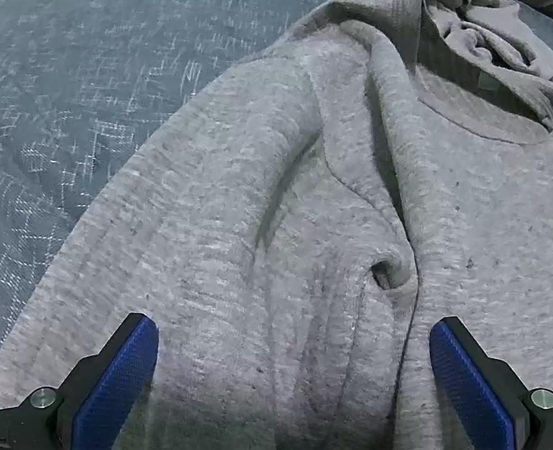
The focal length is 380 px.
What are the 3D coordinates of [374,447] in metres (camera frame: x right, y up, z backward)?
(0.030, -0.071, -0.105)

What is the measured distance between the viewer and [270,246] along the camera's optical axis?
145mm

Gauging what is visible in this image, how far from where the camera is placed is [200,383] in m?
0.099

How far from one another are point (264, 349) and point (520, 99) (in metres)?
0.289

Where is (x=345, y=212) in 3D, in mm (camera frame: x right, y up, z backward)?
(29, 5, -157)

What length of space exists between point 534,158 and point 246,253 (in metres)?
0.238

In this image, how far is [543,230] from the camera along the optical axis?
0.192 m

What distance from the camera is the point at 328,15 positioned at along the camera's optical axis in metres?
0.237

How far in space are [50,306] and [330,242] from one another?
103 millimetres

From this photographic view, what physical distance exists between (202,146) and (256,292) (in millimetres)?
66

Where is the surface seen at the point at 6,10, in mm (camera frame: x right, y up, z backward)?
(-269, 205, -262)

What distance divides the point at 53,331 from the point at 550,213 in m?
0.269

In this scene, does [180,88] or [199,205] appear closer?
[199,205]

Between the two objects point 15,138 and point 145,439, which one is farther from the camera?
point 15,138

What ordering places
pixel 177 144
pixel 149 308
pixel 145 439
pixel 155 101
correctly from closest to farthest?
pixel 145 439 → pixel 149 308 → pixel 177 144 → pixel 155 101

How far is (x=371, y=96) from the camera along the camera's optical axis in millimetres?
201

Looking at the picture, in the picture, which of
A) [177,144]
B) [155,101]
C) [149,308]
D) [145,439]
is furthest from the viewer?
[155,101]

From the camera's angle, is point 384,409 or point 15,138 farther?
point 15,138

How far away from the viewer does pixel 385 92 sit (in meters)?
0.185

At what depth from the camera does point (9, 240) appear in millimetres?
137

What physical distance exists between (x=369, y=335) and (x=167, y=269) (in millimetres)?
67

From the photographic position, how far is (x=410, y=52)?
24.7cm

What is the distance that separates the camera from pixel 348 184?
0.559 ft
